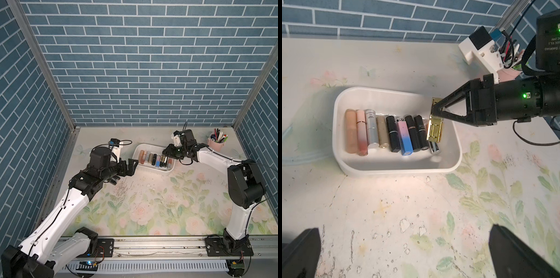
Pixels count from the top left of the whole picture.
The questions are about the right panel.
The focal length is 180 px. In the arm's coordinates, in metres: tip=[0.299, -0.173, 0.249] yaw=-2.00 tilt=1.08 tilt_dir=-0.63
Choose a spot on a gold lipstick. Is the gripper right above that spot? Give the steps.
Gold lipstick: pixel (435, 129)
Spot straight below the gripper: (350, 245)
Offset right in the picture ≈ 0.116 m
Offset up in the picture ≈ 0.167 m
Picture right, in the arm's axes = (cos(yaw), sin(yaw)) = (cos(-2.00), sin(-2.00)) = (-0.416, -0.909)
Picture up, in the arm's axes = (-sin(yaw), cos(yaw)) = (0.909, -0.416)
Move = offset right · picture right + offset up · picture up = 0.116 · (-0.416, -0.909) + 0.167 · (0.909, -0.416) = (0.104, -0.175) m
Target = tip + move = (0.299, -0.173) + (0.104, -0.175) = (0.403, -0.348) m
Length of the move = √(0.104² + (-0.175)²) = 0.204 m
Lined up (within 0.02 m)? 0.204 ≥ 0.02, so no
